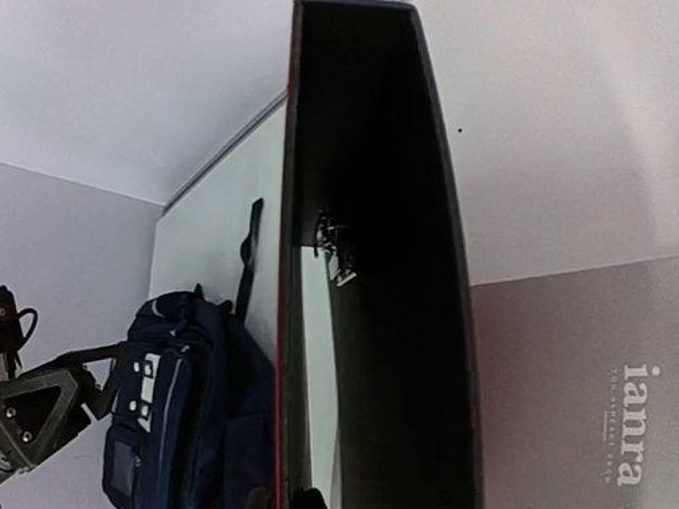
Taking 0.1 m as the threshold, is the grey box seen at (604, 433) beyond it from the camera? Yes.
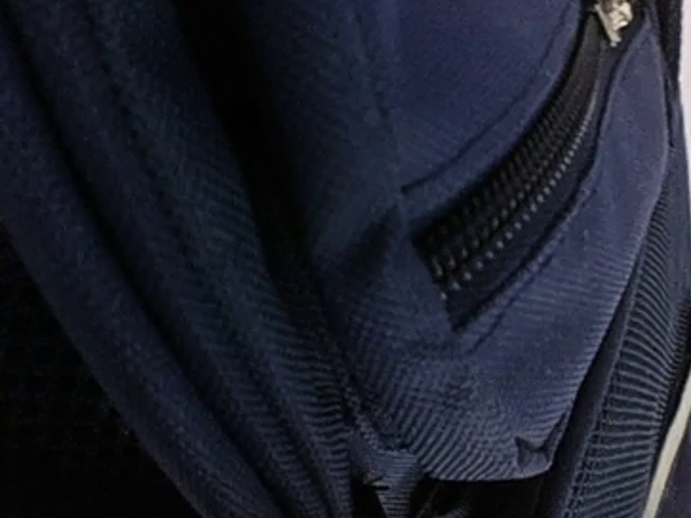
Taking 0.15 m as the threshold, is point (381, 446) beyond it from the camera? No.
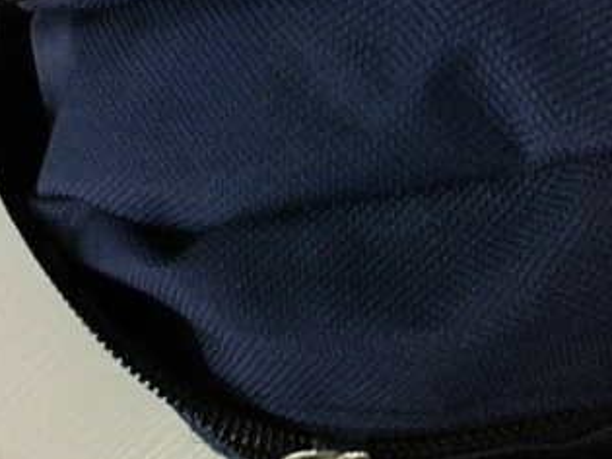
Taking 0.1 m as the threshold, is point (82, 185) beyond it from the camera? No.
